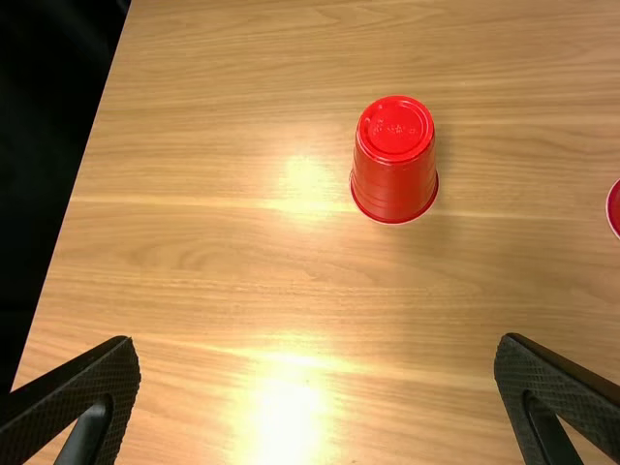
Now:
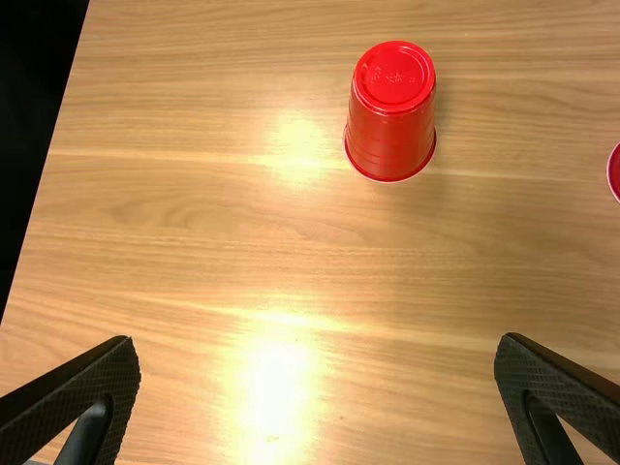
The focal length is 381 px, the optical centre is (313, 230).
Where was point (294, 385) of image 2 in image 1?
[305, 427]
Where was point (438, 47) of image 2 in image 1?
[437, 96]
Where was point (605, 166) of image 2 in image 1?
[604, 204]
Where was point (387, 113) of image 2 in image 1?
[389, 163]
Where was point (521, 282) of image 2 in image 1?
[528, 321]
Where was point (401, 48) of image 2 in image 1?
[401, 103]
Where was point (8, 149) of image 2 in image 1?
[32, 196]
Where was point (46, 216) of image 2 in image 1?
[65, 260]
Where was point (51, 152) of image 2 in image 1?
[73, 199]
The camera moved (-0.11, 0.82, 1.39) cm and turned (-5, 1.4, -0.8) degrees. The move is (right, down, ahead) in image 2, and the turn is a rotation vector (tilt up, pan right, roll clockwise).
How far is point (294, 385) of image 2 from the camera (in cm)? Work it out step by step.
Match in image 1: (305, 427)
Lens distortion: small
Corrected for the turn = (305, 427) rotated by (5, -1.4, 0.8) degrees = (294, 387)
Shift in y = 387 - 385 = 2 px, too small to triangulate
Estimated depth ≈ 36.1 cm
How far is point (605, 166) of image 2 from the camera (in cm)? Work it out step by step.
Match in image 1: (604, 204)
Lens distortion: small
Corrected for the turn = (604, 204) rotated by (5, -1.4, 0.8) degrees = (593, 175)
Shift in x = 593 - 605 = -12 px
Pixels from centre = 593 - 313 = 280 px
Depth = (focal length · move right - pixels from centre · move ahead) / shift = (381 · (-0.11) - 280 · 1.39) / (-12) = (-41.91 - 389.2) / (-12) = -431.11 / (-12) = 35.9 cm
